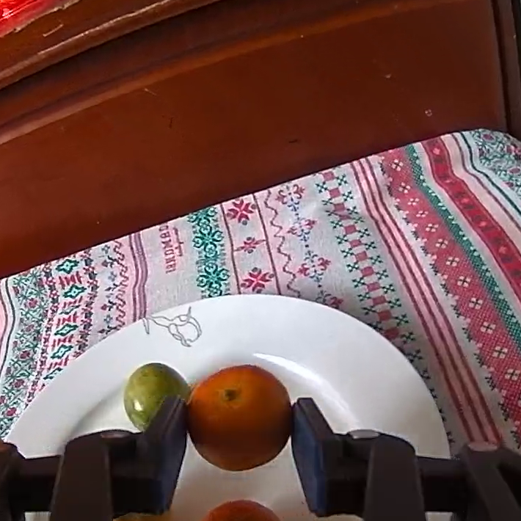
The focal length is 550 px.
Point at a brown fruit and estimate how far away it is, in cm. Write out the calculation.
Location: (241, 412)
Opposite edges: (239, 365), (239, 470)
Span in the image = 470 - 365 = 105 px
Actual span: about 2.8 cm
Depth = focal length * actual span / span in the image = 550 * 2.8 / 105 = 14.7 cm
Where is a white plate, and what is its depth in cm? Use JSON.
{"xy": [322, 352], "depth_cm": 23.4}
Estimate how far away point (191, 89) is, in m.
0.302
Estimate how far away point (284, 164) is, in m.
0.336
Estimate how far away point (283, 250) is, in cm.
30.7
